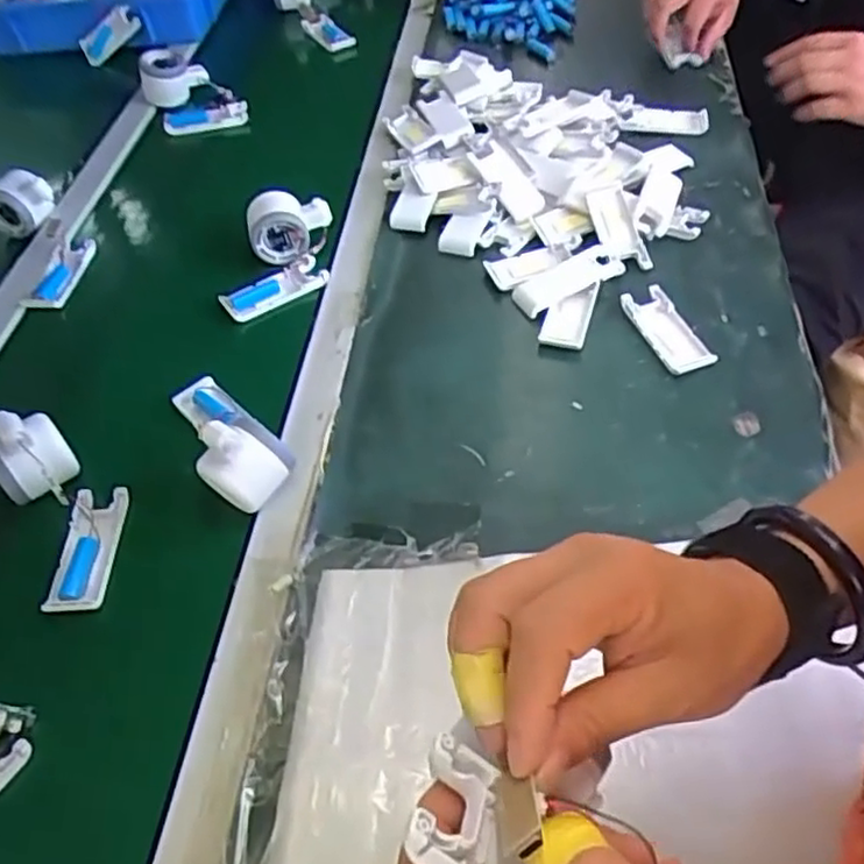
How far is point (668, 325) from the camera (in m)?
0.691
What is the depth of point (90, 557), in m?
0.582
